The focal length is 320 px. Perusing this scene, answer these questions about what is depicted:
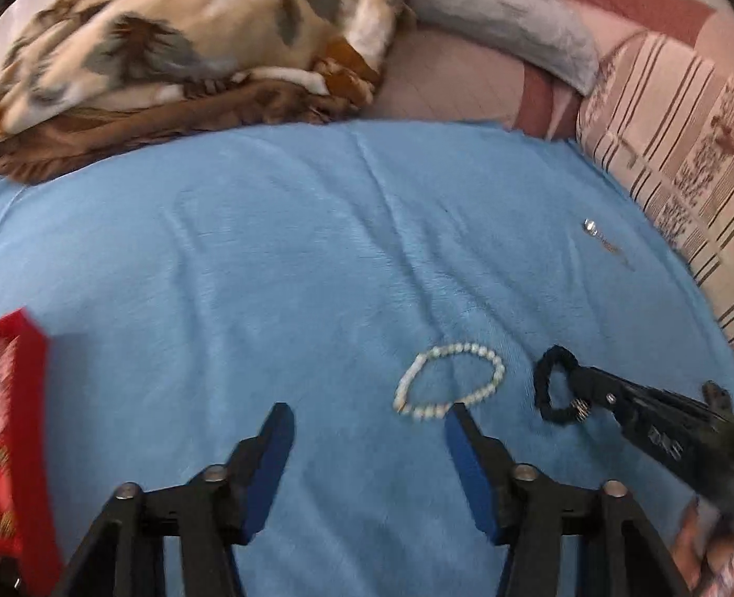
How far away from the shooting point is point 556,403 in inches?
6.69

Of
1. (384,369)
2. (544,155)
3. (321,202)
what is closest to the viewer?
(384,369)

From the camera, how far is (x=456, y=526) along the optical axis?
123 millimetres

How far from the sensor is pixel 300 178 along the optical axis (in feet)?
0.867

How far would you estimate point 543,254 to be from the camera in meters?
0.253

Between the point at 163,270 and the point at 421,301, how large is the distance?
175 mm

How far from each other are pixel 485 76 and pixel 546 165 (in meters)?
0.168

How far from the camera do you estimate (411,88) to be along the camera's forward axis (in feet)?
1.251

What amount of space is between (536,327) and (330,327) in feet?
0.464

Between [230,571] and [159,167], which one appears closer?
[230,571]

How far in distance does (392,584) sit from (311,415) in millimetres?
94

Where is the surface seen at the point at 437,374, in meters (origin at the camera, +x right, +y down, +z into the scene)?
(0.039, 0.042, 0.174)

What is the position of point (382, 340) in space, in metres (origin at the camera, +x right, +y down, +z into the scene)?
(0.009, 0.024, 0.183)

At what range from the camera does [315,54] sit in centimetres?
31.1

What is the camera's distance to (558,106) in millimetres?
451

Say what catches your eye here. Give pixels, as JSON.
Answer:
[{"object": "pearl bracelet", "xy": [449, 381]}, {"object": "red tray", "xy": [2, 446]}]

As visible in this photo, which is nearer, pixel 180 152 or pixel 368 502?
pixel 368 502

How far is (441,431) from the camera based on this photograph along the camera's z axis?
0.504ft
